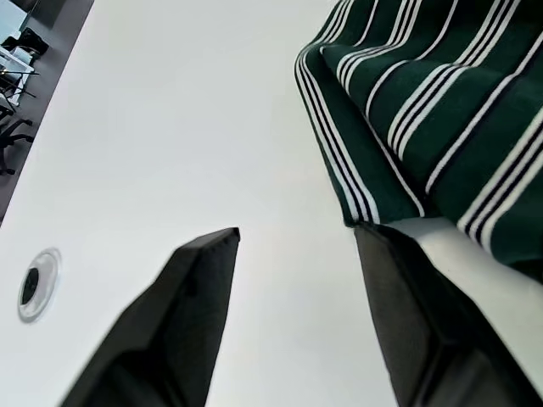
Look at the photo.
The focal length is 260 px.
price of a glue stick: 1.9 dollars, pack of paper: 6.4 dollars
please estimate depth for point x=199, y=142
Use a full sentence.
The distance from the camera to point x=199, y=142 comes out to 22.7cm.

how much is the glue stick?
1.9 dollars

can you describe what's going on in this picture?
two dark gripper fingers reach over a white surface, with a crumpled dark green cloth with white and black stripes at the upper right. a small round clear and black piece that looks like a googly eye is on the left. part of a grey floor and some dark furniture show in the top left corner.

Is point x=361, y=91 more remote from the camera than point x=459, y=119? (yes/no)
Yes.

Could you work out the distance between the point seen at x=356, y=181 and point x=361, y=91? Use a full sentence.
Point x=361, y=91 lies at a distance from the point seen at x=356, y=181 of about 5.2cm.

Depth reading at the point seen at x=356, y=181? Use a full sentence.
The estimated depth of the point seen at x=356, y=181 from the camera is 13.5cm.

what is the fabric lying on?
a white surface

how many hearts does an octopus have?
an octopus has three hearts.

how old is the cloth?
can't tell from the photo

